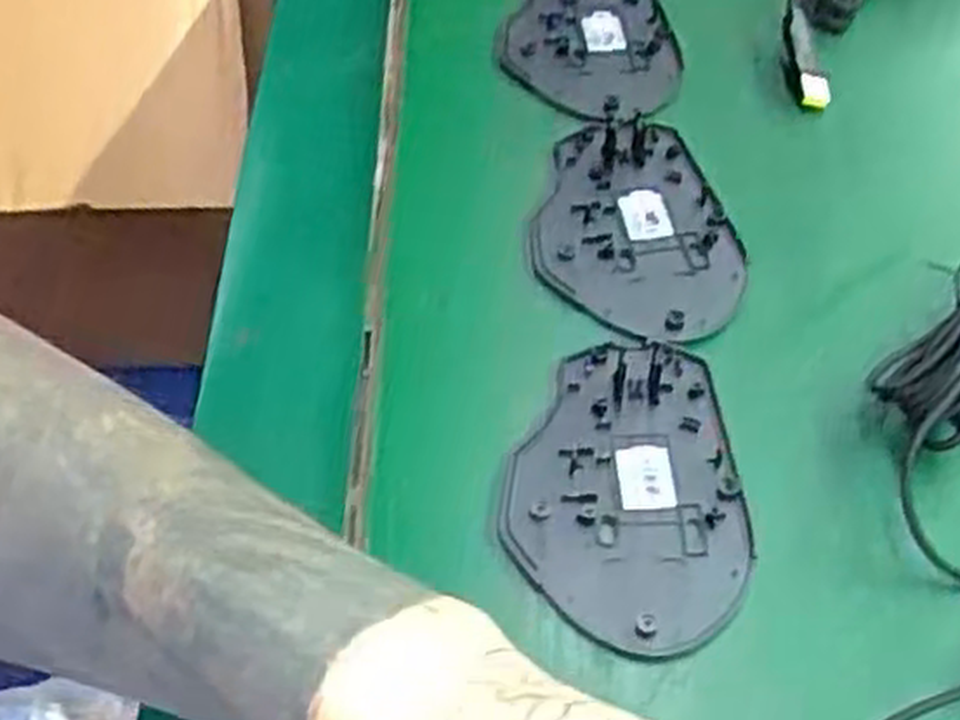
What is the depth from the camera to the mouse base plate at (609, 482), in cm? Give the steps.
Edges: (635, 344), (635, 658)
Physical span across the line of sight ≈ 9.8 cm
Span in the image = 658 - 344 = 314 px
Focal length ≈ 1170 px
Depth = focal length × physical span / span in the image = 1170 × 9.8 / 314 = 36.5 cm
